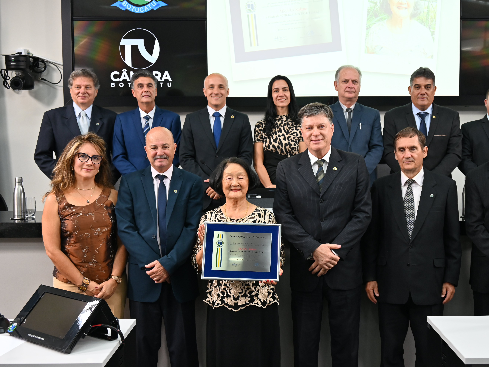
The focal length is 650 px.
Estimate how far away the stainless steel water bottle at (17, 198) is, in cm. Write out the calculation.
Edge pixels: (21, 177), (17, 220)
Actual size ≈ 26.6 cm
Size in the image = √((21 - 17)² + (220 - 177)²) = 43 px
Depth = focal length · actual size / size in the image = 650 · 26.6 / 43 = 402.1 cm
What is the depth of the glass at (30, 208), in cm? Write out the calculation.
Edge pixels: (30, 196), (31, 220)
Actual size ≈ 13.9 cm
Size in the image = √((31 - 30)² + (220 - 196)²) = 24 px
Depth = focal length · actual size / size in the image = 650 · 13.9 / 24 = 376.5 cm
